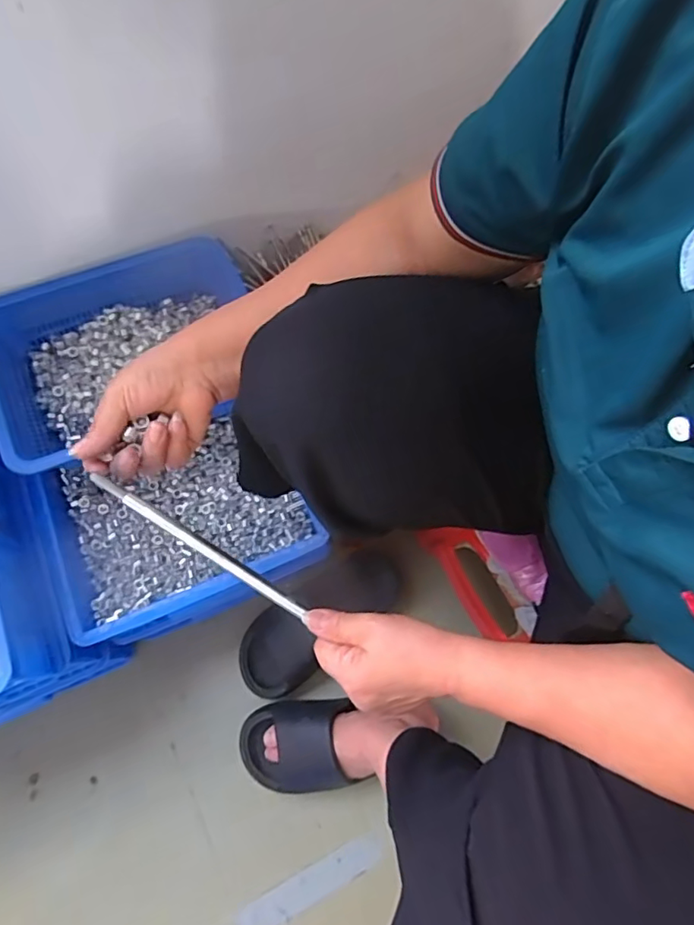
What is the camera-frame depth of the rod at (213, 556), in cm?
42.1
